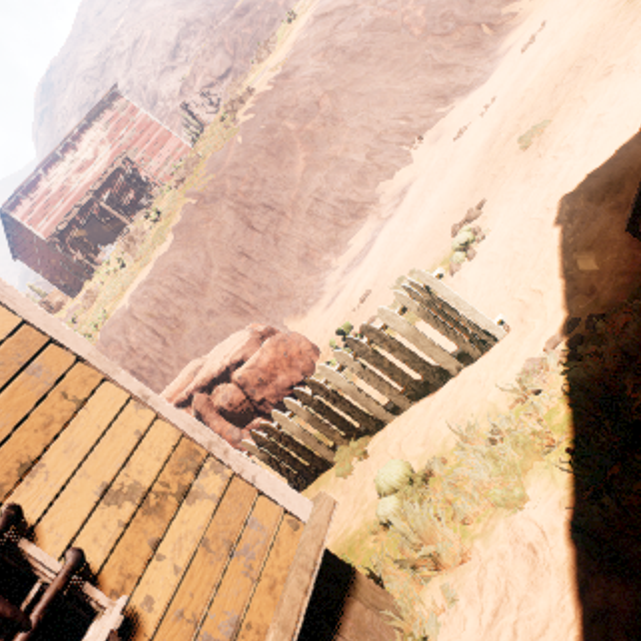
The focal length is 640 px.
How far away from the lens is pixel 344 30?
2175cm

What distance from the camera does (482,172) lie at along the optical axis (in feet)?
36.4

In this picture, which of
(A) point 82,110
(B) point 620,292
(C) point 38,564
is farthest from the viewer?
(A) point 82,110

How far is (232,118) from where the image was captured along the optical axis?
2213 cm

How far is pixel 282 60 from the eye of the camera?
2284 cm

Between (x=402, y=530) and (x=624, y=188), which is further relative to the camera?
(x=624, y=188)

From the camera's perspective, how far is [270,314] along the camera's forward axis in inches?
699

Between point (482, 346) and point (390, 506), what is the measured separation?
1.83 m

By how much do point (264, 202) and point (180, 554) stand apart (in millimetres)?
16115

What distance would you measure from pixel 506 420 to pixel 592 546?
1525 mm

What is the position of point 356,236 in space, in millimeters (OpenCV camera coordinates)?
(843, -2254, 17592)

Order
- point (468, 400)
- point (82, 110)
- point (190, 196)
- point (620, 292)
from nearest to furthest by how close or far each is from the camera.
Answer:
point (620, 292) → point (468, 400) → point (190, 196) → point (82, 110)

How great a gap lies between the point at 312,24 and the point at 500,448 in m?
22.0

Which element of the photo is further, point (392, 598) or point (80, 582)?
point (392, 598)

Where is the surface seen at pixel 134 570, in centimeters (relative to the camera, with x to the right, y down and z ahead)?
(-104, 139, 343)

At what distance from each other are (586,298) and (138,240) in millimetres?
19227

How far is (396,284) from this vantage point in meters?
11.2

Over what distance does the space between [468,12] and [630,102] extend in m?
14.1

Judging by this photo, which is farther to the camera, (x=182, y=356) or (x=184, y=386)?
(x=182, y=356)

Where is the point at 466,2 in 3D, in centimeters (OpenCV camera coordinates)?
(419, -950, 2004)

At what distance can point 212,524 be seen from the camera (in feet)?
12.9

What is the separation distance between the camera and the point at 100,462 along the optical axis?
12.1 feet

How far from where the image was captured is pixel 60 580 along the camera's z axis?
3056 millimetres
